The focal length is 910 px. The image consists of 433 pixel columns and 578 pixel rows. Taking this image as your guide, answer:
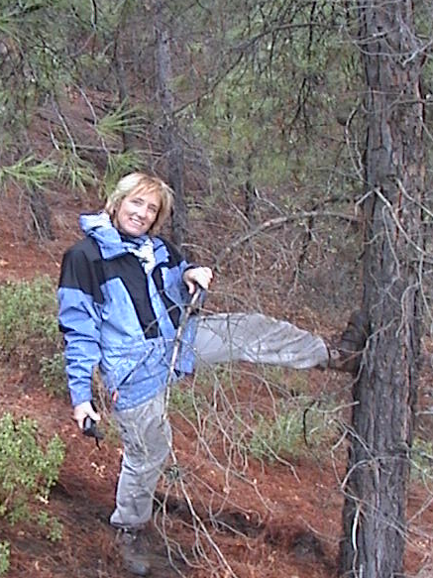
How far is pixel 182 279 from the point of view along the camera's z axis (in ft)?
12.9

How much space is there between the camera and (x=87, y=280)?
3725 millimetres

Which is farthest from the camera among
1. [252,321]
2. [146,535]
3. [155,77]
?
[155,77]

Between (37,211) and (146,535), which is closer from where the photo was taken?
(146,535)

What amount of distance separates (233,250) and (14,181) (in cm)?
126

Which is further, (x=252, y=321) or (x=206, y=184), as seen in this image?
(x=206, y=184)

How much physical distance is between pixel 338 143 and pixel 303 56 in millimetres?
510

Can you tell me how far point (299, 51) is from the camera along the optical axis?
16.8ft

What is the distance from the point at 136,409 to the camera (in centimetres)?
389

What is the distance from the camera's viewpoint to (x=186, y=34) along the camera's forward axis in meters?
5.91

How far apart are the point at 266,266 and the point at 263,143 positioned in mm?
1786

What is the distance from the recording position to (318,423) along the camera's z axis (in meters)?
4.57

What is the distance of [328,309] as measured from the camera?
192 inches

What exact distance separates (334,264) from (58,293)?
1.66m

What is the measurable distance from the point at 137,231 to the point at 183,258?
1.06 feet

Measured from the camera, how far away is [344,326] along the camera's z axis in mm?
5155

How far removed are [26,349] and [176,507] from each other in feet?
7.49

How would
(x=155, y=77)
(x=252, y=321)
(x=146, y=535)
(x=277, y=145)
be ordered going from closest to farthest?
1. (x=252, y=321)
2. (x=146, y=535)
3. (x=277, y=145)
4. (x=155, y=77)

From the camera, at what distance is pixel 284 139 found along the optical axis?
5.15 meters

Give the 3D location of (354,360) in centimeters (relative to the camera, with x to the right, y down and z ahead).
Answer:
(65, 34, 430)

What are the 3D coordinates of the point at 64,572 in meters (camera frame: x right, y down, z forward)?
(-0.71, 1.33, 4.26)

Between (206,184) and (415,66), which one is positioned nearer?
(415,66)

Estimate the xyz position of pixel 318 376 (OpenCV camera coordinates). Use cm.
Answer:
(92, 78, 813)
